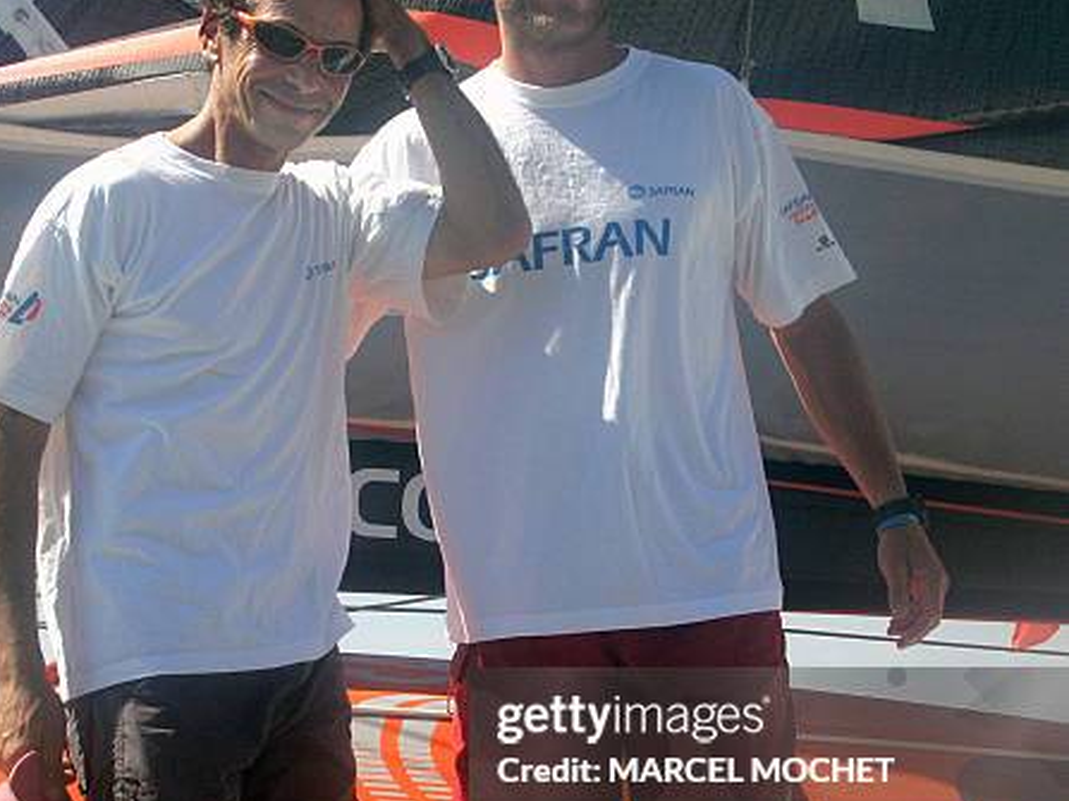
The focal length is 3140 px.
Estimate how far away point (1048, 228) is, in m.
3.981
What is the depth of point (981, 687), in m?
3.861
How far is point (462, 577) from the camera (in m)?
3.232
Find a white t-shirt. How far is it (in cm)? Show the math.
Position in the image: (613, 352)
Edges: (575, 630), (656, 56)
Span in the image = √((656 − 575)² + (630 − 56)²) = 580 px
Real span ≈ 59.1 cm
Depth = focal length × real span ÷ span in the image = 3140 × 59.1 ÷ 580 = 320.0 cm
